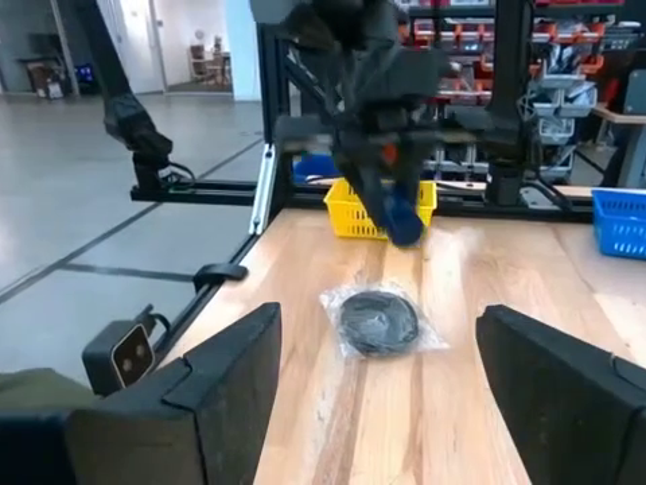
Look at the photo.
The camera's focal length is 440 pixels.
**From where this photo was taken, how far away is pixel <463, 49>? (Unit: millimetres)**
2073 mm.

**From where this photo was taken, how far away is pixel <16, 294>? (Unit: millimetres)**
2010 mm.

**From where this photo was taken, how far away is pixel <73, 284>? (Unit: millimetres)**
2084 mm.

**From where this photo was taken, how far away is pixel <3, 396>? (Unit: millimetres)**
552 mm.

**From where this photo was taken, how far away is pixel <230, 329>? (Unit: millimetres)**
89 mm.

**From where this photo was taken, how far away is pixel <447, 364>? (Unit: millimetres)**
386 mm.

